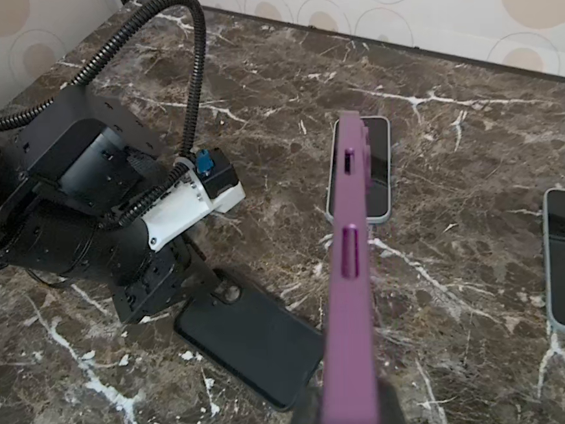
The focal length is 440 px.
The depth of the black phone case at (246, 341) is 450 mm.
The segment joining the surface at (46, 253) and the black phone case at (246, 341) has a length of 194 mm.
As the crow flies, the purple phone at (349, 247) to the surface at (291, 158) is 479 mm.
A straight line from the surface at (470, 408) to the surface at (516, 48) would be 470 mm long.
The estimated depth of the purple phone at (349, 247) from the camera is 90 mm.
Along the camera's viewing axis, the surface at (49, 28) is 825 mm out.
